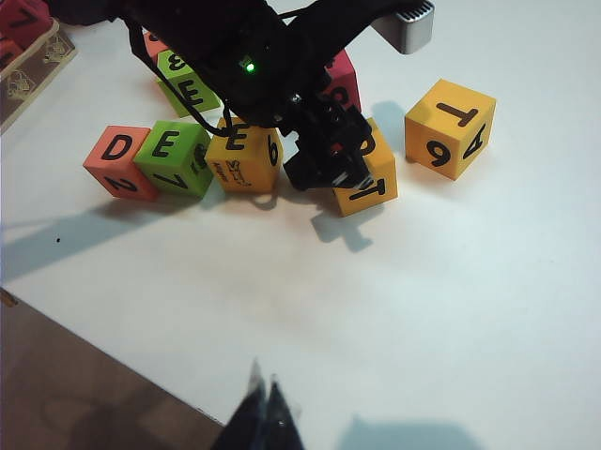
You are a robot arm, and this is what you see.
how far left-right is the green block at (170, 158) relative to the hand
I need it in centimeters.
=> left: 11.6 cm
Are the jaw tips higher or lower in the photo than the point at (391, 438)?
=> higher
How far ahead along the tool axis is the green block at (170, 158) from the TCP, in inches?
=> around 11.2 in
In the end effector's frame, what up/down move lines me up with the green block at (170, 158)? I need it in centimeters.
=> down: 6.6 cm
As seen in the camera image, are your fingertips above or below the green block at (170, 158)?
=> below
